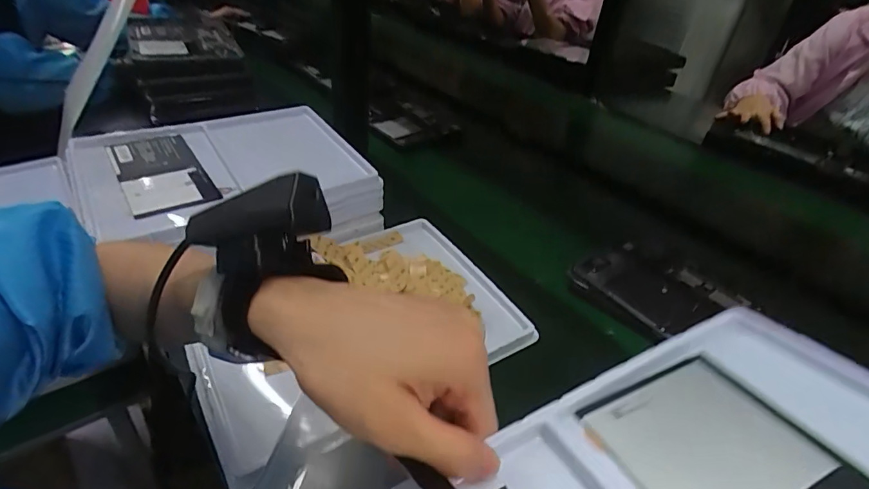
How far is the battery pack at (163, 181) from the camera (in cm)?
59.4
